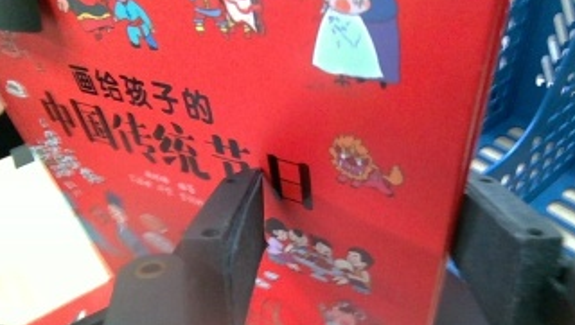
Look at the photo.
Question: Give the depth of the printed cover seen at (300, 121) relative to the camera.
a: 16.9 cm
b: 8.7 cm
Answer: b

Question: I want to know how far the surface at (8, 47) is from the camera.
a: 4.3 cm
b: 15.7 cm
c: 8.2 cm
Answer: b

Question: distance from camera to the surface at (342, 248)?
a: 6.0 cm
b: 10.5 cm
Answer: b

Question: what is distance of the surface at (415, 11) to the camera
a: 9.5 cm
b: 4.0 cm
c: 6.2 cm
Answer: c

